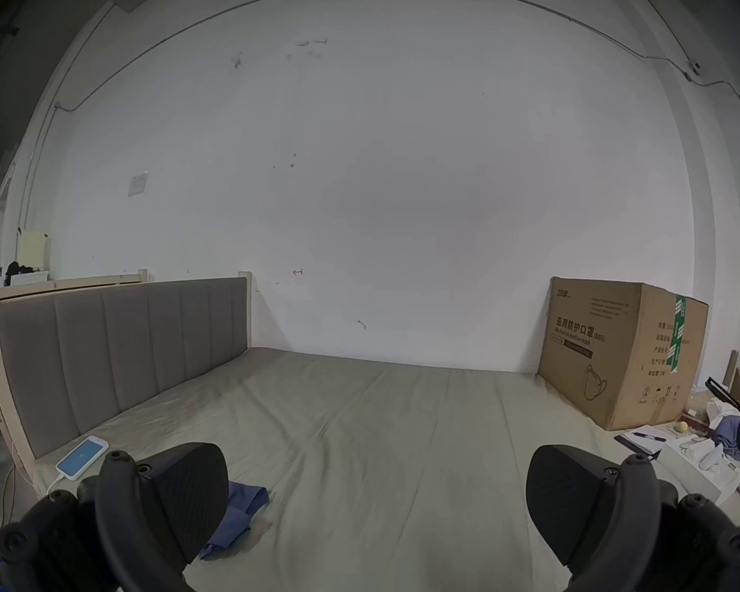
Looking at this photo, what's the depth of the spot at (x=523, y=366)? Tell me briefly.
47.0 in.

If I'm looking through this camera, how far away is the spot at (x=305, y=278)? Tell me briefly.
Approximately 50.3 in.

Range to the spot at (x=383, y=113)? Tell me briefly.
Somewhere near 46.4 in.

